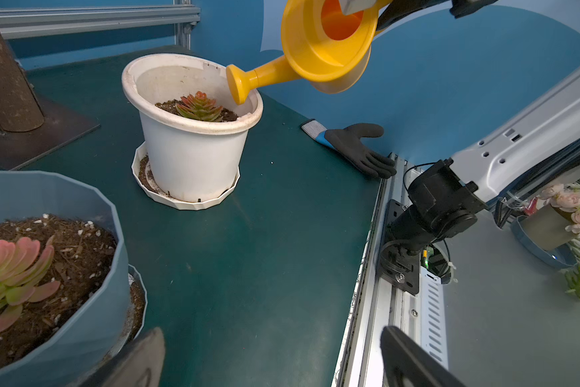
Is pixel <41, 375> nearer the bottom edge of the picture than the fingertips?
Yes
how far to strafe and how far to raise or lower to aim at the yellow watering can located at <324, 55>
Right: 2in; up: 4in
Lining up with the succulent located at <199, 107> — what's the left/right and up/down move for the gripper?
Left: 4in; up: 2in
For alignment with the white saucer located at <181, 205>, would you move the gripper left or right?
Left
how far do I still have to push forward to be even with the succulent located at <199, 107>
10in
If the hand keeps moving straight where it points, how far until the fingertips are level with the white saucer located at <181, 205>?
9in
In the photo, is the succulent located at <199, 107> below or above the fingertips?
Above
